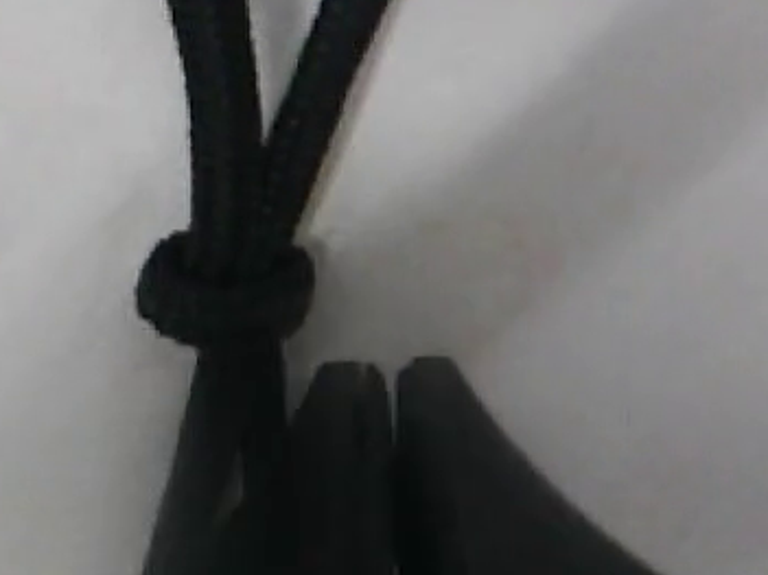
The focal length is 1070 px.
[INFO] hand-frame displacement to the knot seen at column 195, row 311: Left: 0.9 inches, up: 0.7 inches, forward: 0.4 inches
